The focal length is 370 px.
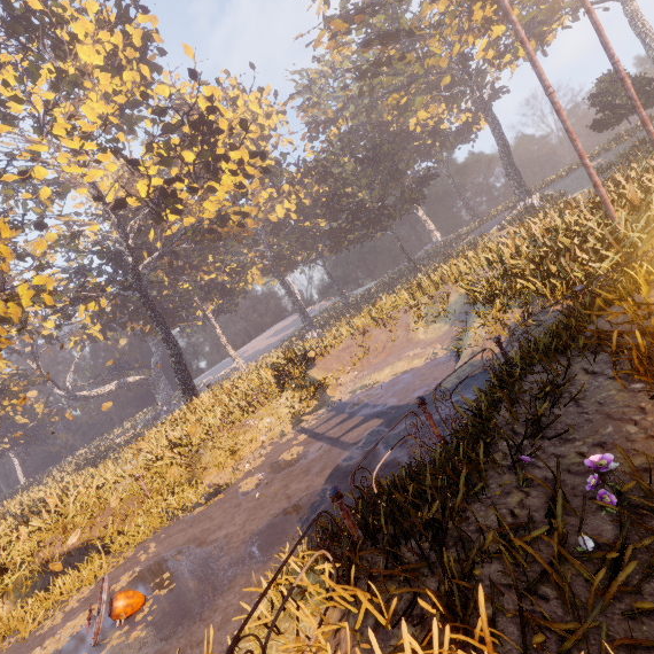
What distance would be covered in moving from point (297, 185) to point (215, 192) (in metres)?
30.2

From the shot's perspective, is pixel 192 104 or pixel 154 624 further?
pixel 192 104

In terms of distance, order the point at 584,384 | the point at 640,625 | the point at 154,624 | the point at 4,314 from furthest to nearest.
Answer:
1. the point at 4,314
2. the point at 154,624
3. the point at 584,384
4. the point at 640,625

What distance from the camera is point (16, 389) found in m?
40.6

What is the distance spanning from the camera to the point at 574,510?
2.72 metres

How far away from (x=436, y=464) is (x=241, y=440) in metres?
12.0

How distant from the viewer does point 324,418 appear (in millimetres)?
13377

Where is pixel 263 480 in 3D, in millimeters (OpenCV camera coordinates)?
(-1743, 4240, 10258)

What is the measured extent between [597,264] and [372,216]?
36.2m

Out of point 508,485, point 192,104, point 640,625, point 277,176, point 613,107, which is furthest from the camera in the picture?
point 277,176

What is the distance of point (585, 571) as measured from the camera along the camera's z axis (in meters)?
2.16

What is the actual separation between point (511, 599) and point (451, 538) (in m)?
0.89

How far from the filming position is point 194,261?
4546cm

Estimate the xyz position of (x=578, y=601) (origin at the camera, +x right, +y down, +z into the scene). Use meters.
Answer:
(1.44, 1.57, 2.05)

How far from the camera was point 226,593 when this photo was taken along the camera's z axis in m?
5.86

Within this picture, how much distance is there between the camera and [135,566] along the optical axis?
9.08 metres

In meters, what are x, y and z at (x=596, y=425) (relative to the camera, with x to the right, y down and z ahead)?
(2.74, 1.00, 3.64)

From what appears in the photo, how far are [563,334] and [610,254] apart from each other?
4.96 m

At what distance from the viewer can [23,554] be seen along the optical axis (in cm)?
1155

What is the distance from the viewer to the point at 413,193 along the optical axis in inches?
1521

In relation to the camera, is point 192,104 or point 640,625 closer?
point 640,625

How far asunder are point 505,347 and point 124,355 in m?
63.9

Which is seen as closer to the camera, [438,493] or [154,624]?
[438,493]
